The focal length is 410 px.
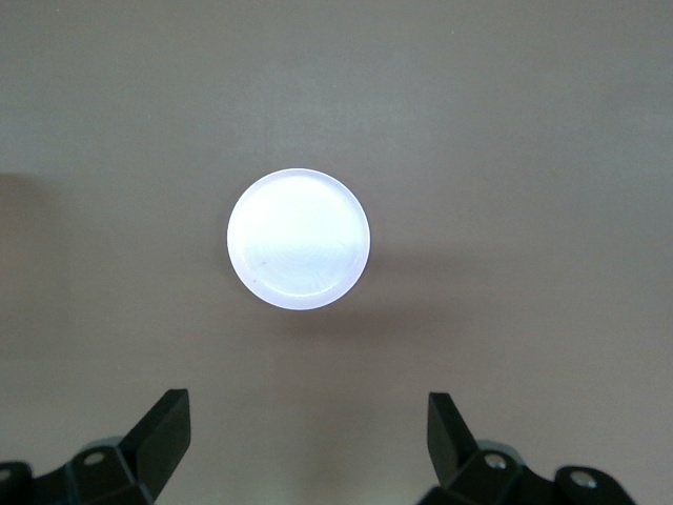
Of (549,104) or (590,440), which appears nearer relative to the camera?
(549,104)

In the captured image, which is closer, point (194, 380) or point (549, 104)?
point (549, 104)

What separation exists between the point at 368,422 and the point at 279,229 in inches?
12.09

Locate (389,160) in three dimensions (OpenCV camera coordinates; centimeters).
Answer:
(6.5, -12.1, 52.8)

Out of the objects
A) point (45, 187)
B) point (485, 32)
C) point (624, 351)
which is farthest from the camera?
point (624, 351)

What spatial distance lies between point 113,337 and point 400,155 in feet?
1.539

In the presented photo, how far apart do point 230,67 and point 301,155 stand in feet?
0.452

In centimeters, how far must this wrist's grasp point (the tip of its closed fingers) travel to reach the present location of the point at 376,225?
39.6

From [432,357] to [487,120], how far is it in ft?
1.070

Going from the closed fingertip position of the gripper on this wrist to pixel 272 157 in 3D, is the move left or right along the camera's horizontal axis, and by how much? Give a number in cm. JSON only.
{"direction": "left", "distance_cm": 7.5}

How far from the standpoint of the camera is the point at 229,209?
0.539 m

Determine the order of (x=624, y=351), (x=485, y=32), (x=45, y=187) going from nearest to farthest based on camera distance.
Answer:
(x=485, y=32)
(x=45, y=187)
(x=624, y=351)

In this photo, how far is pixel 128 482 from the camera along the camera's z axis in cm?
10.1

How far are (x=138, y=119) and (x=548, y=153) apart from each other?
531 millimetres

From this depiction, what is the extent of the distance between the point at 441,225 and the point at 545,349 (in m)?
0.235

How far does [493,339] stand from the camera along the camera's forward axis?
56.9 centimetres

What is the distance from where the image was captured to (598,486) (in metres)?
0.093

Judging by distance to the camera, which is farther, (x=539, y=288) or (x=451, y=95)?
(x=539, y=288)

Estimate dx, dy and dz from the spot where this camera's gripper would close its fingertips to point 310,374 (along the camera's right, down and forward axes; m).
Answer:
(-0.030, 0.111, 0.415)

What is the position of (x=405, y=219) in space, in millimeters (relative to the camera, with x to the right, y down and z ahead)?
(88, -46, 541)

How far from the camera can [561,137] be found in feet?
1.711

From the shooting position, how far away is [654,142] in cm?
52.3

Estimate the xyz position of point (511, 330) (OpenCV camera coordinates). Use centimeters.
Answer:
(24.1, 10.7, 56.7)

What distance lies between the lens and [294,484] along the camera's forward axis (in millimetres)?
609

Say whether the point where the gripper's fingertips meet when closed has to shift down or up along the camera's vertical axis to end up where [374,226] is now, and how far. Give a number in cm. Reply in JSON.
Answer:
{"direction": "up", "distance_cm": 9.6}

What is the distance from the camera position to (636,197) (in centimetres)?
53.5

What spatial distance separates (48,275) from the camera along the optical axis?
55.4 cm
